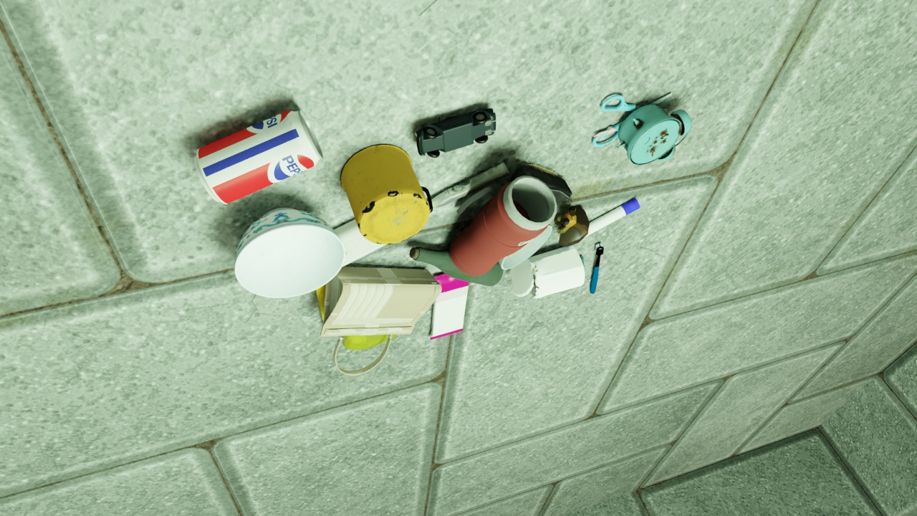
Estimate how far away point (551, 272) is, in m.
1.131
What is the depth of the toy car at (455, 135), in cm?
86.7
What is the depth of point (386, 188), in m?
0.831
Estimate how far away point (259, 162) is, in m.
0.732
